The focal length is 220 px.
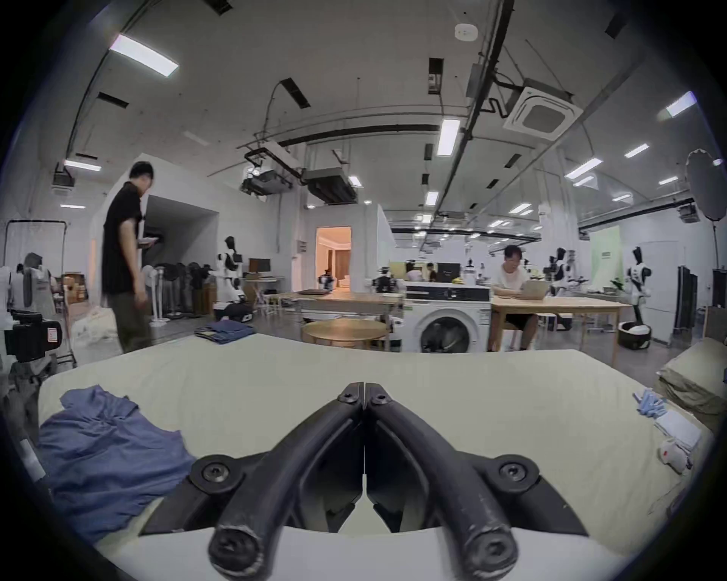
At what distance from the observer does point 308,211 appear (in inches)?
255.04

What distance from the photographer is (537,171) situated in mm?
4621

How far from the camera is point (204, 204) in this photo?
3666mm

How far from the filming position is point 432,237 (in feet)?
26.888

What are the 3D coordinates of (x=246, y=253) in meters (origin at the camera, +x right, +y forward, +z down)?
(-3.058, 5.064, -0.982)

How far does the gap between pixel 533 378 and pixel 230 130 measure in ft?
23.715

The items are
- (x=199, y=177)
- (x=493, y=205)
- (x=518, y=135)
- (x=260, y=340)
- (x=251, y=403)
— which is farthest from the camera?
(x=493, y=205)

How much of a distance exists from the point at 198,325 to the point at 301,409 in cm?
381.7

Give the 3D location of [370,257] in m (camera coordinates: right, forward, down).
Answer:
(0.201, 6.387, -0.986)

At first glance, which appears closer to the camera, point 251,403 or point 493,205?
point 251,403

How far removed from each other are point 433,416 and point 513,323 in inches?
78.86

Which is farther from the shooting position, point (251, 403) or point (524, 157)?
point (524, 157)

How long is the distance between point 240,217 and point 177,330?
131.81 inches

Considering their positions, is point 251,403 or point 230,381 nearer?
point 251,403

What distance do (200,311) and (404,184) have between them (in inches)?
333.49

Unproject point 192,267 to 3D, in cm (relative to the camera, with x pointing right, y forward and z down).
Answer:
(-369.2, 369.9, -50.0)

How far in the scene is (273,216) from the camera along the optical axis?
234.01 inches

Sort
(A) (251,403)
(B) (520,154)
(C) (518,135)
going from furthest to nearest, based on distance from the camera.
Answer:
(B) (520,154) → (C) (518,135) → (A) (251,403)

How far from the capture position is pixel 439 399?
1.692ft

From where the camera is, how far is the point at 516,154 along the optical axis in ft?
16.762

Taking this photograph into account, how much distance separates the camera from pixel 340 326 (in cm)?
193.3

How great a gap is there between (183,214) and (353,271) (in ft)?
16.285

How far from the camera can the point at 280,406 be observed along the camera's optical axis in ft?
1.513
